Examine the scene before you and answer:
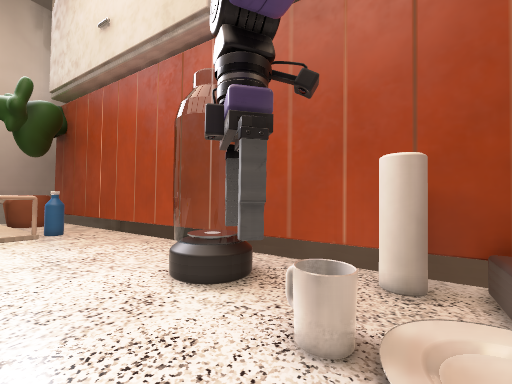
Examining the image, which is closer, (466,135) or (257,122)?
(257,122)

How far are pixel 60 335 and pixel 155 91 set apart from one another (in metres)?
1.029

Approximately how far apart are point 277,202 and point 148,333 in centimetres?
50.7

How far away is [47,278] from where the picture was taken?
1.764ft

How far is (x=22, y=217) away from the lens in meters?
1.336

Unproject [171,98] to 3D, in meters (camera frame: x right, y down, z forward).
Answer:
(-0.358, -0.396, 1.044)

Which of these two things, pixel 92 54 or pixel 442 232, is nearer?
pixel 442 232

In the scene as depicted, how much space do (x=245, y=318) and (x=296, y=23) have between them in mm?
805

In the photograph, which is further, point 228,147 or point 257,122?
point 228,147

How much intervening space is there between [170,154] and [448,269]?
55.15 inches

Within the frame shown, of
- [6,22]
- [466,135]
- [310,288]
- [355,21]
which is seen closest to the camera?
[310,288]

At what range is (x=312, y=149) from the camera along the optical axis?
70.7 cm

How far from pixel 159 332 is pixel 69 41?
184.9cm

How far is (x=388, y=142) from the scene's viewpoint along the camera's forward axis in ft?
1.984

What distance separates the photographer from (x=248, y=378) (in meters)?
0.248

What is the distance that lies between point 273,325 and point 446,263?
1.239m

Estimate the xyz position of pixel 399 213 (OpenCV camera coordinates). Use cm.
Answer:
(27.5, 4.1, 47.3)

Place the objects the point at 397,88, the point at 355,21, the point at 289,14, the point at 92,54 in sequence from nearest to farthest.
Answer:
the point at 397,88
the point at 355,21
the point at 289,14
the point at 92,54

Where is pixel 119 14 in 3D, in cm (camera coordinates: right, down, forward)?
(-65.0, -84.6, 117.6)

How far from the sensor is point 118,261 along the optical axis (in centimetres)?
68.6

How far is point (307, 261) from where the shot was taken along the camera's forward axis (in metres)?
0.348

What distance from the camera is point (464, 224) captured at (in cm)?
52.4

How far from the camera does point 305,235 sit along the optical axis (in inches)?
28.00
